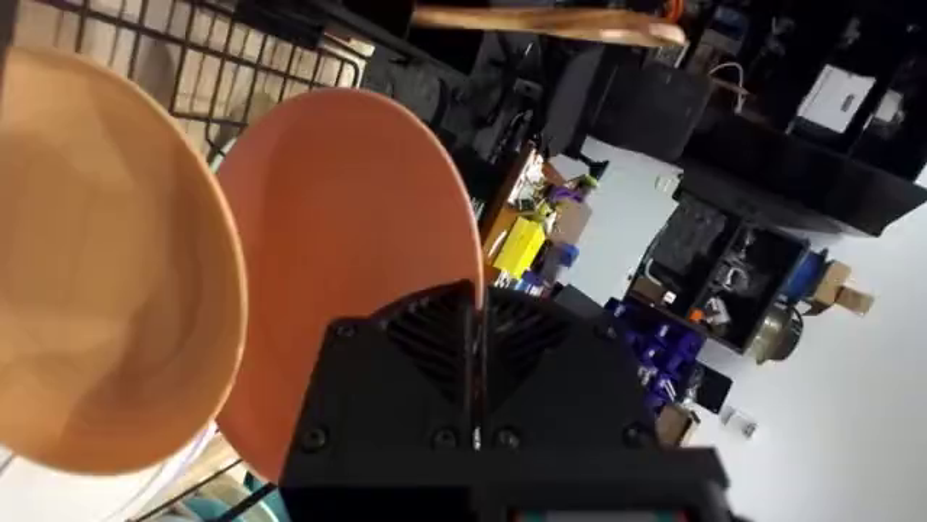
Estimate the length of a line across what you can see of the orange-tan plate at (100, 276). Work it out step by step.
Real span ≈ 16.1 cm
Edges: (123, 79), (123, 473)
Span in the image = 473 - 79 = 394 px
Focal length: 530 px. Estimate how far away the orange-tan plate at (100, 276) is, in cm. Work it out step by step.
Distance from the camera = focal length × real span / span in the image = 530 × 16.1 / 394 = 21.7 cm
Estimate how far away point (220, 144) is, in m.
0.369
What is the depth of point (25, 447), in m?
0.237
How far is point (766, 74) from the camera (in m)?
4.238
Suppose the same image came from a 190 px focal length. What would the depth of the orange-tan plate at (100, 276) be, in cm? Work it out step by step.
Distance from the camera = focal length × real span / span in the image = 190 × 16.1 / 394 = 7.8 cm
